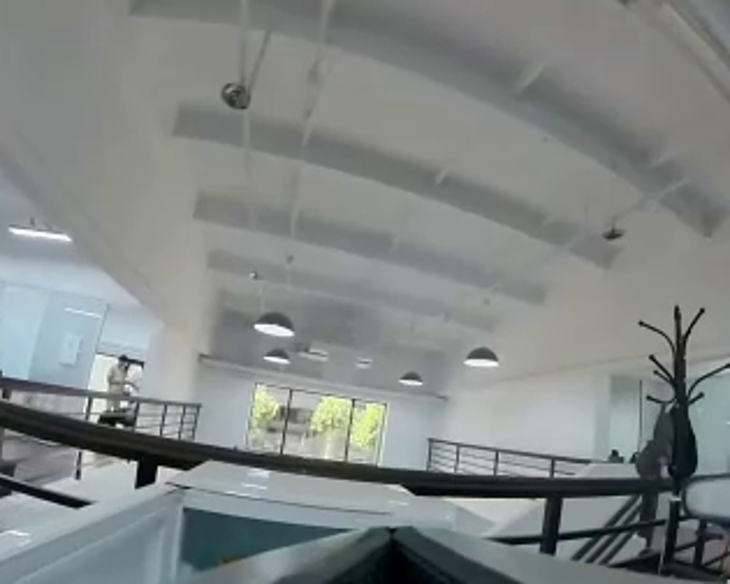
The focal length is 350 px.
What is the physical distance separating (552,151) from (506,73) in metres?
1.00

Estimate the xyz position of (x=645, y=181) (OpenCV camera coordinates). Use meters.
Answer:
(2.616, -1.153, 2.779)

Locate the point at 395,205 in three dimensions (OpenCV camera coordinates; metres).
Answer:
(0.355, -1.054, 4.232)

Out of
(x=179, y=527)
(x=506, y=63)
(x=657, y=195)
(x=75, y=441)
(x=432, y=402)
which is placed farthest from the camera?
(x=432, y=402)

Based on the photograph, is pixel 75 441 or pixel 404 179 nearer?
pixel 75 441

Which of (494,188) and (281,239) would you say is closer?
(494,188)

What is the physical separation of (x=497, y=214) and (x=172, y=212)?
3.83m

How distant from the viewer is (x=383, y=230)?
4.76 metres

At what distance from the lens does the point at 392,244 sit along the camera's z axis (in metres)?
4.99

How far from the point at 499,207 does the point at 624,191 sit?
138.5 centimetres

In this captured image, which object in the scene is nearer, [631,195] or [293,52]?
[293,52]

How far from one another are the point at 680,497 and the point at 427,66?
9.573 feet

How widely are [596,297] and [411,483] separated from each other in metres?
5.09

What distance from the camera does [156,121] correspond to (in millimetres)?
3104

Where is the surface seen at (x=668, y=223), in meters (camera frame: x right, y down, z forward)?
(3.457, -0.934, 3.291)

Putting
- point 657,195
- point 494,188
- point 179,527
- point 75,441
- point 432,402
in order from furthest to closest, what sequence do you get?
point 432,402
point 494,188
point 657,195
point 75,441
point 179,527

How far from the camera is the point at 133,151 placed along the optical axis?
114.22 inches

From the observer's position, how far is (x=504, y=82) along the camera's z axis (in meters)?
2.48

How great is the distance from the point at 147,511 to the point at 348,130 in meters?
3.58

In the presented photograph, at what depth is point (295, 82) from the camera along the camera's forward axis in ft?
9.40

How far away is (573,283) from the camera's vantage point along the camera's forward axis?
5.08 metres

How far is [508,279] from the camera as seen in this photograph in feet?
16.78

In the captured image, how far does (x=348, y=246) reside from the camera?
487.4 cm
